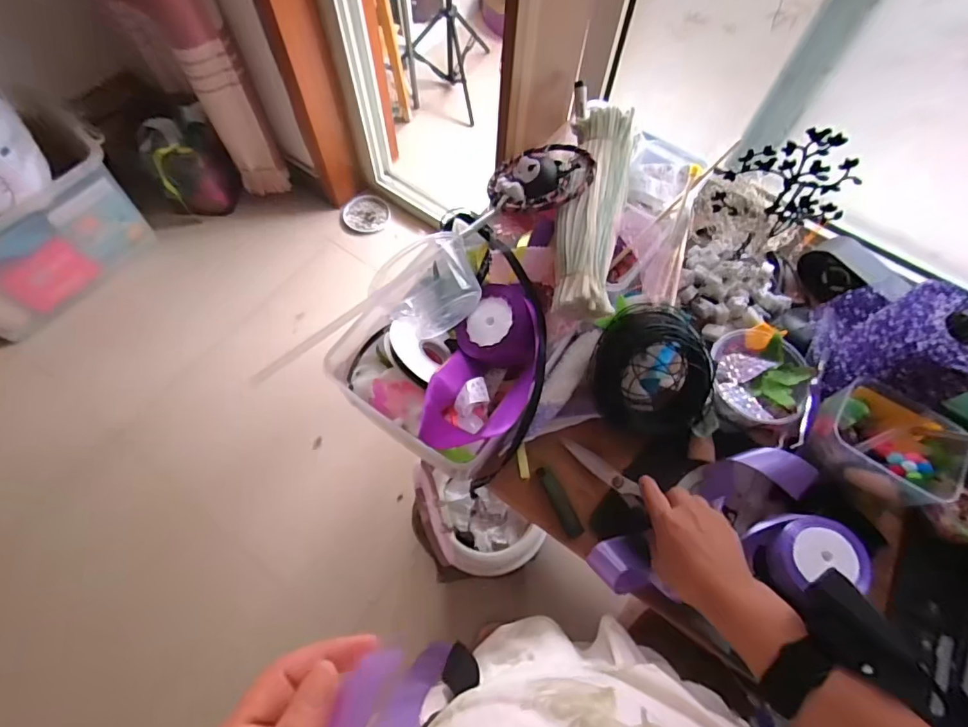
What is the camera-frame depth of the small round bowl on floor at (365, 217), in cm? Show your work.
Opposite edges: (340, 214), (390, 214)
Real span parallel to the image plane: about 16.1 cm
Apparent span = 390 - 340 = 50 px
Focal length: about 500 px
Distance = focal length * real span / apparent span = 500 * 16.1 / 50 = 161.0 cm
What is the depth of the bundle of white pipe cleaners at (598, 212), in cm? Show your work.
Opposite edges: (605, 106), (577, 318)
Real span parallel to the image plane: about 24.1 cm
Apparent span = sqrt((605 - 577)^2 + (318 - 106)^2) = 214 px
Distance = focal length * real span / apparent span = 500 * 24.1 / 214 = 56.3 cm
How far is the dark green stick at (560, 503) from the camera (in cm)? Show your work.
Opposite edges: (542, 467), (577, 538)
Real span parallel to the image plane: about 8.8 cm
Apparent span = sqrt((577 - 542)^2 + (538 - 467)^2) = 79 px
Distance = focal length * real span / apparent span = 500 * 8.8 / 79 = 55.7 cm
